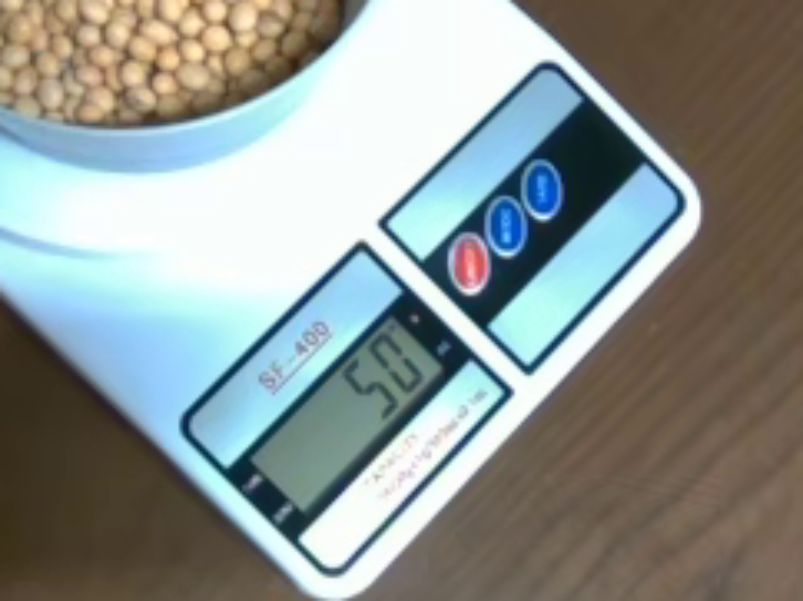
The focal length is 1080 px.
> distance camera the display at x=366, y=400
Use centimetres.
Roughly 27.1 centimetres
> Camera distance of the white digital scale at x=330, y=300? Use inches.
Roughly 10.7 inches
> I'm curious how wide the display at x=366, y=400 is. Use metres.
Roughly 0.020 metres
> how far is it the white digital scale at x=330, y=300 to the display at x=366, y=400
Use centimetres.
Roughly 2.7 centimetres
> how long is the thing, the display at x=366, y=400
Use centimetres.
Roughly 5.1 centimetres
